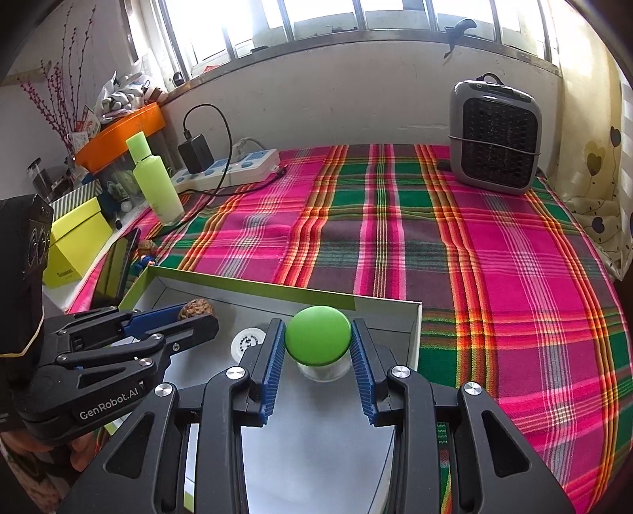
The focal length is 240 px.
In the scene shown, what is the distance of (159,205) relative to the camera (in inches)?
11.84

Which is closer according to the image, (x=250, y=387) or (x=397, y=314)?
(x=250, y=387)

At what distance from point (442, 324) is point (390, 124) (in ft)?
1.370

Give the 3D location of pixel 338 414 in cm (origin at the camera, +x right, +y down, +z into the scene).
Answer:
(1.3, 8.5, 12.0)

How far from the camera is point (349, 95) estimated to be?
15.12 inches

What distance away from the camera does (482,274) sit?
0.161 m

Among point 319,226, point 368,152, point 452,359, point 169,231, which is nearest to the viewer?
point 452,359

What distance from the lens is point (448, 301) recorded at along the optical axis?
0.155m

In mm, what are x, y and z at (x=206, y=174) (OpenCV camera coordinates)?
(-187, -159, 371)

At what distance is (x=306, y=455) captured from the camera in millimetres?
106

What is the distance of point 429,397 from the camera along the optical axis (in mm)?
61

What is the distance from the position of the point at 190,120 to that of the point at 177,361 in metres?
0.575

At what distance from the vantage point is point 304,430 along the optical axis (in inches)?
4.61

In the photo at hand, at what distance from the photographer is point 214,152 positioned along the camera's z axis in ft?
1.724

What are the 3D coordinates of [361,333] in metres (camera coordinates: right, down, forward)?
(0.021, 0.030, 0.103)

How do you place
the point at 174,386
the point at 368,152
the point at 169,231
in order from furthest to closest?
1. the point at 368,152
2. the point at 169,231
3. the point at 174,386

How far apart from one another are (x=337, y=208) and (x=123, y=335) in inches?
9.15

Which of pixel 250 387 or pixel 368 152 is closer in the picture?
pixel 250 387

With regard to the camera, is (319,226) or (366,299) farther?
(319,226)

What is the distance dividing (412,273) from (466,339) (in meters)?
0.067

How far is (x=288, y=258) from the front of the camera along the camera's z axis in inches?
8.61

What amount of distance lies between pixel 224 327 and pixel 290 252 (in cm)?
9.0

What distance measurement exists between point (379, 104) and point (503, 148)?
28.1cm
